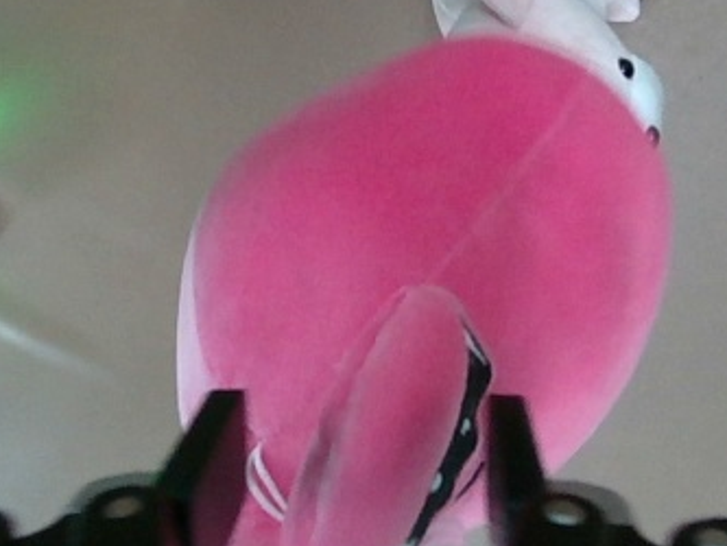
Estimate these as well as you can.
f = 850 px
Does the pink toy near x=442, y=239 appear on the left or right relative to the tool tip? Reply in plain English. From the hand's current position, the pink toy near x=442, y=239 is to the right.
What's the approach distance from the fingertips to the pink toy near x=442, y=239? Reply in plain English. Moving straight along its axis, the tool tip reaches the level of the pink toy near x=442, y=239 after 15 mm.
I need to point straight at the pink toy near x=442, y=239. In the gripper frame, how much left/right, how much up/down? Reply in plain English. The alignment correction needed for the pink toy near x=442, y=239 in gripper coordinates is 16 mm right and 44 mm up.
